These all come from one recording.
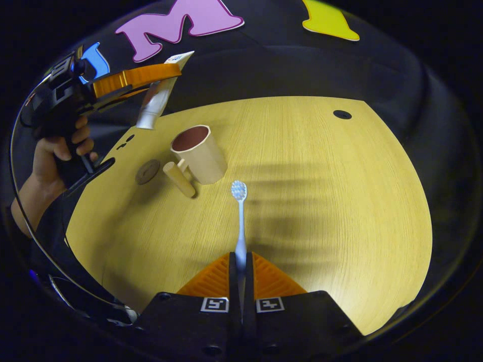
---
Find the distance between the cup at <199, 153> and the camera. roughly 25.2 cm
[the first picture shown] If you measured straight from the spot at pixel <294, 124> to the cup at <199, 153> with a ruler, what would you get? roughly 25.2 cm
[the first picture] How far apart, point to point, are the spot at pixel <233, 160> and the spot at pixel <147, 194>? roughly 22.9 cm
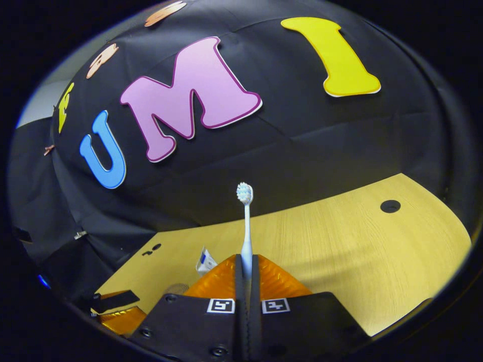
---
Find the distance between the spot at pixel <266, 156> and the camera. roughly 37.3 cm
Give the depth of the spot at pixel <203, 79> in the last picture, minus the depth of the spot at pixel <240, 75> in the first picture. -9.3 cm
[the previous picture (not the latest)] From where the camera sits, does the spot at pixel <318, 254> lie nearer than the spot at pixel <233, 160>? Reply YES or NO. YES
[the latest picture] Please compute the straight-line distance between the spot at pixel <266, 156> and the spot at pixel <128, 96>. roughly 46.2 cm
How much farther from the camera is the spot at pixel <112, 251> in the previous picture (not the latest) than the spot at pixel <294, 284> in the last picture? 18.4 cm
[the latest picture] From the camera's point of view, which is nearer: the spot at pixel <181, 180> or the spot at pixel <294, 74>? the spot at pixel <294, 74>
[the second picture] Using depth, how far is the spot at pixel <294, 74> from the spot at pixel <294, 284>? roughly 39.8 cm
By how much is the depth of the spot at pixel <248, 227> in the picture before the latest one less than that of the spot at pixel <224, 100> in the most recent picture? 7.7 cm
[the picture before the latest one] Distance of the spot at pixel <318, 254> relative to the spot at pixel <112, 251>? roughly 44.9 cm
